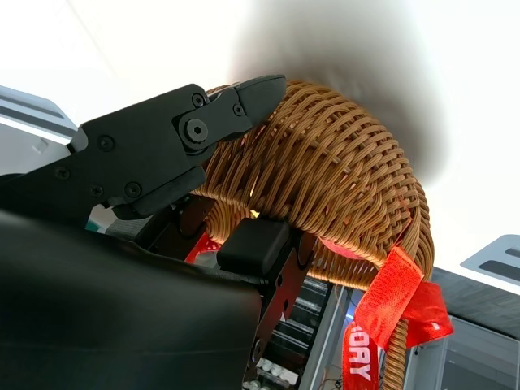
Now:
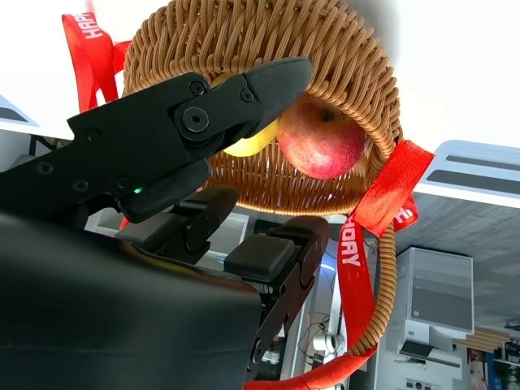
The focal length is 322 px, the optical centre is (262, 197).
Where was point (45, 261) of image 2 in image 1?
on the gripper
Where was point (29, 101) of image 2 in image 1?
hidden
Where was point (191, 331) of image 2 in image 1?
on the gripper
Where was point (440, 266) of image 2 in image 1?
[480, 342]
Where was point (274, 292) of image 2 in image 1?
on the gripper
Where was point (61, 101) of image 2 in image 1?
hidden
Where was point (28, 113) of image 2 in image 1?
hidden
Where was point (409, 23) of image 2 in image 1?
[483, 111]
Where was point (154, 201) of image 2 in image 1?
on the gripper
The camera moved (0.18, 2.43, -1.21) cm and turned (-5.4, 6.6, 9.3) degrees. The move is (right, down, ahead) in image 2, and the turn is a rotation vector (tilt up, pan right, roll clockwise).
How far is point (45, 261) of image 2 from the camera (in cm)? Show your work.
Match in image 1: it moves with the camera, so can't triangulate
Depth by eye ≈ 5.3 cm
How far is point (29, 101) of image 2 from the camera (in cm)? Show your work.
Match in image 1: hidden, so can't triangulate
Depth by eye ≈ 36.4 cm
